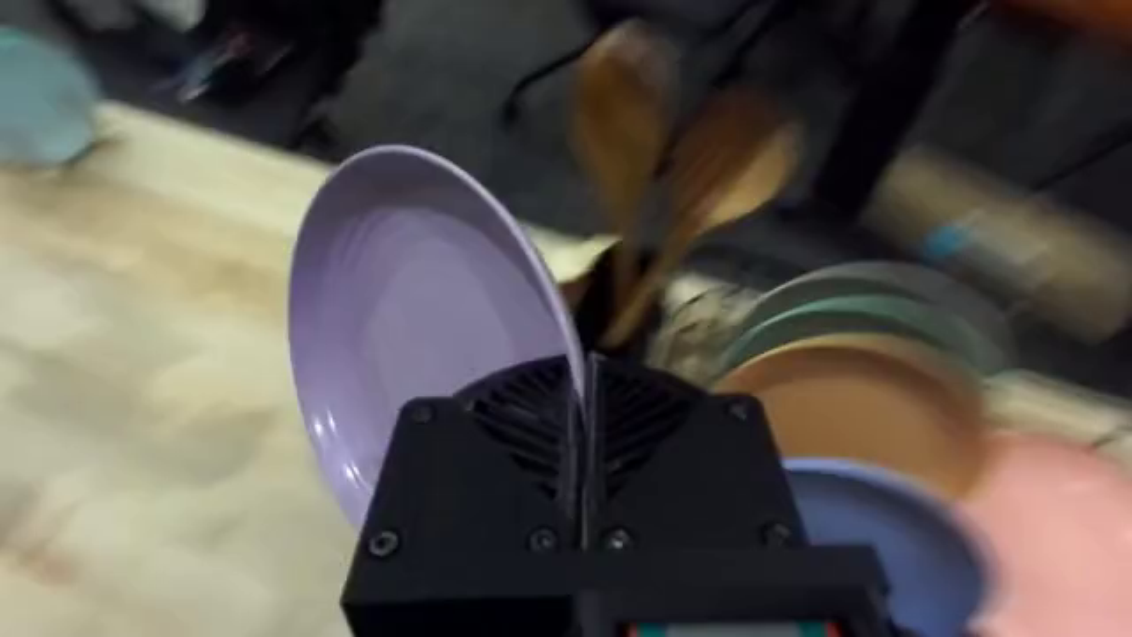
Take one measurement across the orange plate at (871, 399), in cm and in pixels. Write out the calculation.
Physical size ~ 15.0 cm
Edges: (736, 370), (983, 432)
Size in the image = sqrt((983 - 736)**2 + (432 - 370)**2) = 255 px
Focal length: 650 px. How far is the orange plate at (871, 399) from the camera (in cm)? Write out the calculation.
Distance from the camera = focal length * physical size / size in the image = 650 * 15.0 / 255 = 38.2 cm
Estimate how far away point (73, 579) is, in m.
0.441
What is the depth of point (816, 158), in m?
2.001
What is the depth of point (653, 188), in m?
0.439
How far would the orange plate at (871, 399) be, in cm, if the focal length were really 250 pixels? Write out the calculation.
Distance from the camera = focal length * physical size / size in the image = 250 * 15.0 / 255 = 14.7 cm
